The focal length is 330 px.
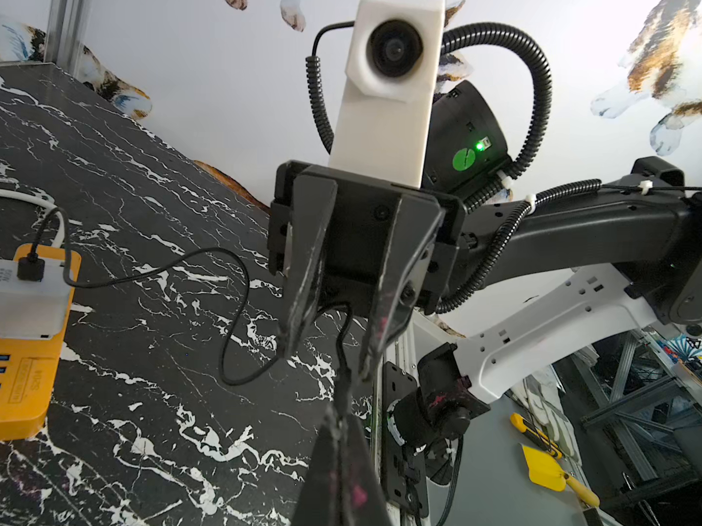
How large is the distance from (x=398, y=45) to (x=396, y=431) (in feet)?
1.507

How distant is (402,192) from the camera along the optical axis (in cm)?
14.9

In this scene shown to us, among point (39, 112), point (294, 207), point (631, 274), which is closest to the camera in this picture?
point (294, 207)

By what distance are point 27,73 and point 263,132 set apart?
35.5cm

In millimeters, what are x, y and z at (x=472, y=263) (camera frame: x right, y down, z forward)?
(95, 0, 264)

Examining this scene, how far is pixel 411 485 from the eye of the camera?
0.446 meters

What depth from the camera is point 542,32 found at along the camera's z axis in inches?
18.88

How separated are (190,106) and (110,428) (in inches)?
20.28

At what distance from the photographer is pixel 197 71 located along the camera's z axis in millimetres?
560

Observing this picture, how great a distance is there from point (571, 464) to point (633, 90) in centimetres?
68.0

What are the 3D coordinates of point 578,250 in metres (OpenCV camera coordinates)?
(0.187, -0.010, 0.277)

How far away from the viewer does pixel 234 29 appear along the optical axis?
523mm

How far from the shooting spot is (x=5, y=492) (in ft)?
0.757

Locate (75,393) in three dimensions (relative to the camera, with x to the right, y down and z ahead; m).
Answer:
(-0.241, 0.107, 0.288)

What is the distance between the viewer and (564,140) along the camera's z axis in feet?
1.818

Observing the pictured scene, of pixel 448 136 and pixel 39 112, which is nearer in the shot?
pixel 448 136

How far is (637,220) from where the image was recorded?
0.266m

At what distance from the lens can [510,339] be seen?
389mm

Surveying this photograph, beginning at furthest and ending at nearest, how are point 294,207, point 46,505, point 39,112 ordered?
point 39,112, point 46,505, point 294,207

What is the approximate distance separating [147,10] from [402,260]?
66.2 cm

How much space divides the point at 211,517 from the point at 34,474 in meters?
0.138

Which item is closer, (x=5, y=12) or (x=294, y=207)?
(x=294, y=207)
